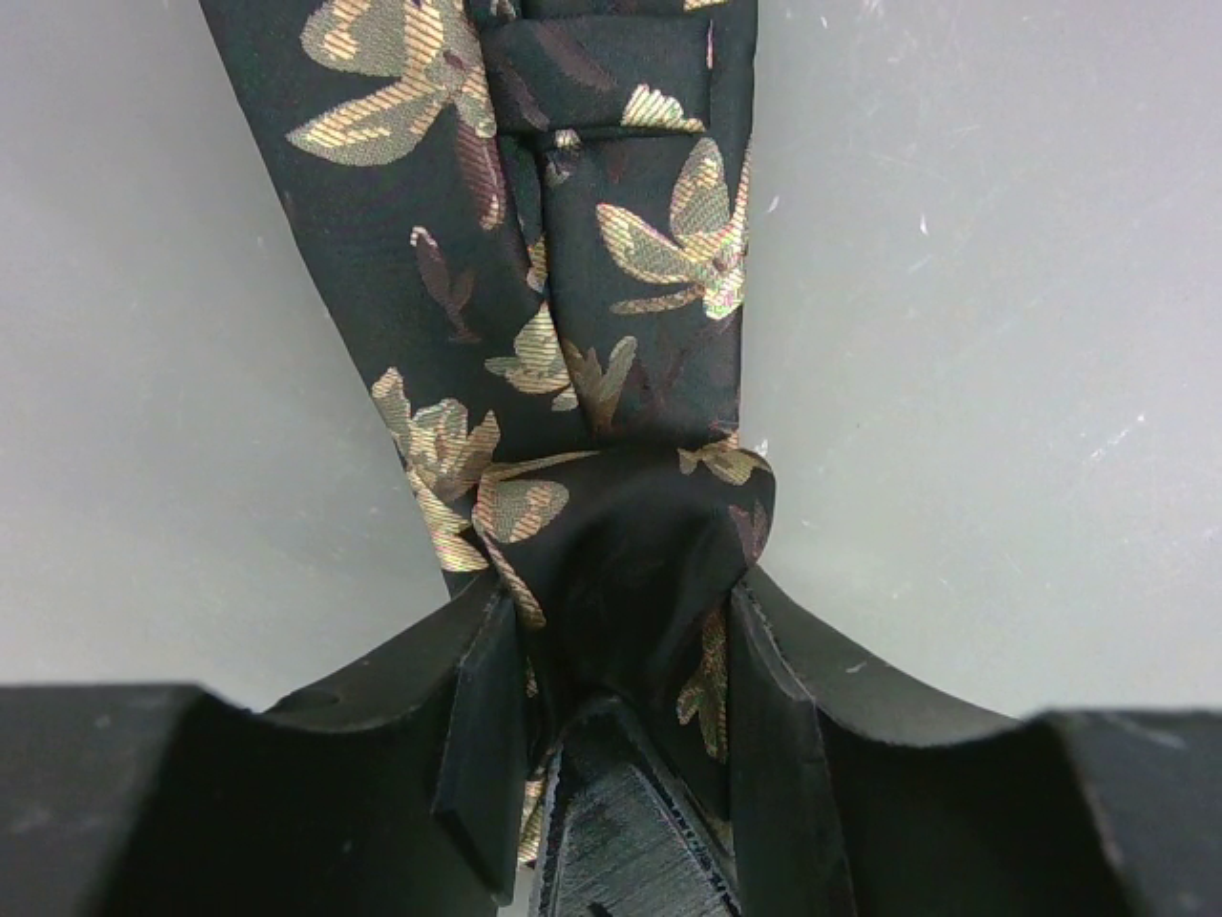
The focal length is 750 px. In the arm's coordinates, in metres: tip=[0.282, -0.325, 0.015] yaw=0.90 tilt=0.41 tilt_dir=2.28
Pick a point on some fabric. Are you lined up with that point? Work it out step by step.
Fabric: pixel (510, 180)
Going straight down, the gripper lands at: (625, 555)
Gap right in the image ≈ -0.016 m
Gap up in the image ≈ 0.073 m
Image right, in the arm's axes = (cos(yaw), sin(yaw)) = (cos(0.90), sin(0.90)) = (0.622, 0.783)
Image up, in the arm's axes = (-sin(yaw), cos(yaw)) = (-0.783, 0.622)
Move = gap right · image right + gap up · image up = -0.016 · (0.622, 0.783) + 0.073 · (-0.783, 0.622) = (-0.067, 0.033) m
Goal = tip + move = (0.282, -0.325) + (-0.067, 0.033) = (0.215, -0.292) m
Length of the move = √((-0.067)² + 0.033²) = 0.075 m
Lined up (within 0.02 m)? 0.075 ≥ 0.02, so no
